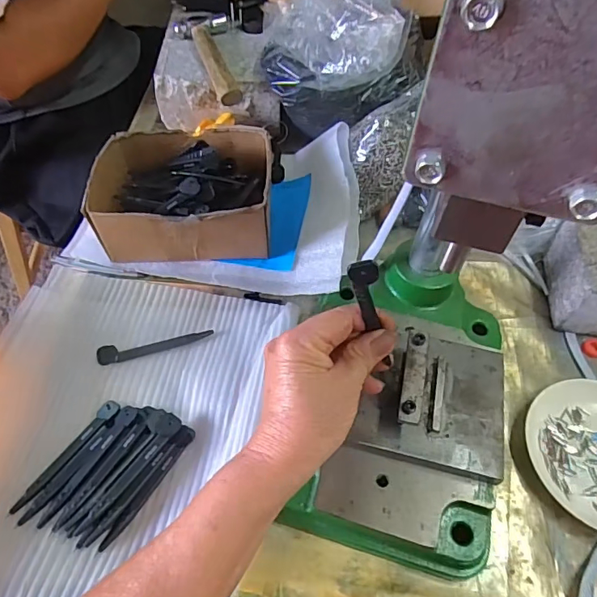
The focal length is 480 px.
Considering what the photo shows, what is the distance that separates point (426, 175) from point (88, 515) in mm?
310

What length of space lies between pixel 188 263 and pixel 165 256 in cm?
2.3

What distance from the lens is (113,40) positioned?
2.399 feet

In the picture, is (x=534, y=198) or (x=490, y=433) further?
(x=490, y=433)

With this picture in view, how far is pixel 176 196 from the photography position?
17.29 inches

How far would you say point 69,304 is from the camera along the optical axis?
43.0cm

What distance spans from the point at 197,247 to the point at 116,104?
1.471ft

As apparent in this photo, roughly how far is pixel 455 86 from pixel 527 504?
324mm

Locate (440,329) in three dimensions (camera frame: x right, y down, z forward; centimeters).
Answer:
(11.8, 2.6, 39.9)

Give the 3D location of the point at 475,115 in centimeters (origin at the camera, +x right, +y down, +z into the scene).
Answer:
(5.9, -6.1, 15.9)

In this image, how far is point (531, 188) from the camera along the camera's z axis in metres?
0.174

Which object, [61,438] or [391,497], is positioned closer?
[391,497]

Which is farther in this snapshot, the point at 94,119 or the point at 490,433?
the point at 94,119

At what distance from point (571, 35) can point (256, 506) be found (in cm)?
23.7

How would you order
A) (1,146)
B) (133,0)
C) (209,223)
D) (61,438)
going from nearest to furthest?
(61,438) → (209,223) → (1,146) → (133,0)

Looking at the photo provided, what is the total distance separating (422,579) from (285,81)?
1.503 ft

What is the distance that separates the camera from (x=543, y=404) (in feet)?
1.283

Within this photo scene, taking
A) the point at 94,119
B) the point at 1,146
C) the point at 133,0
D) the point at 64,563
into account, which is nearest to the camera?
the point at 64,563

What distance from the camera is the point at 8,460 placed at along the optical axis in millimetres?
350

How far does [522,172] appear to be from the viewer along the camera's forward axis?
0.559 ft

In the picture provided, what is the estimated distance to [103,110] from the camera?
74.0 centimetres

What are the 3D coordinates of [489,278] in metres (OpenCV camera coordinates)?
(0.189, -0.020, 0.472)

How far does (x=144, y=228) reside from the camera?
0.424 m
